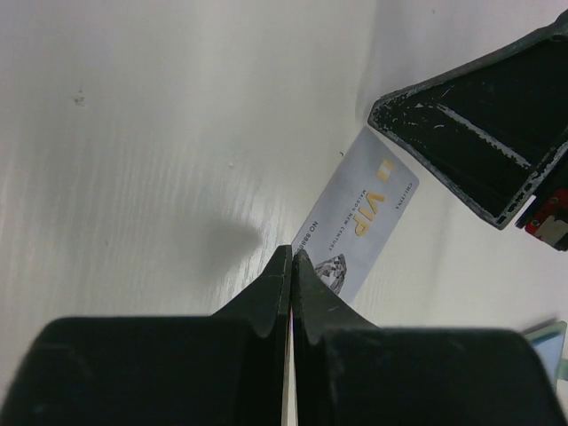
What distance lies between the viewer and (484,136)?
13.4 cm

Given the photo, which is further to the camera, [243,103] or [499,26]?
[499,26]

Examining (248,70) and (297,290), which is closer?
(297,290)

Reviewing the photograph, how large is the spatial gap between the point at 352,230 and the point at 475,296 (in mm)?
126

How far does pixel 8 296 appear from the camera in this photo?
0.125 meters

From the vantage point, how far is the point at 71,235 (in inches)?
5.15

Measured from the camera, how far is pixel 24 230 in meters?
0.124

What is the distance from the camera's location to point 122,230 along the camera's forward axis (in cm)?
13.9

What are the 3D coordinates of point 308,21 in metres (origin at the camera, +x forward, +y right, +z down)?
(0.161, 0.009, -0.090)

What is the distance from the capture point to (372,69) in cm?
18.1

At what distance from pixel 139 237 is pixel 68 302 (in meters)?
0.036

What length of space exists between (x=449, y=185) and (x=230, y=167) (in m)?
0.094

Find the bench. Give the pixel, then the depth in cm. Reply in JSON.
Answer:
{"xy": [134, 133], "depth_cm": 13.5}

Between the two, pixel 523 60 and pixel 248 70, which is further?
pixel 248 70

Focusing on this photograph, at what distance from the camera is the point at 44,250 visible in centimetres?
12.8

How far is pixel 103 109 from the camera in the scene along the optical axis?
13.0 centimetres

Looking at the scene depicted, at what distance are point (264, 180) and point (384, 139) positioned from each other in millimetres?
75

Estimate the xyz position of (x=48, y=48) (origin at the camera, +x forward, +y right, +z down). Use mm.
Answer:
(119, -84, -58)
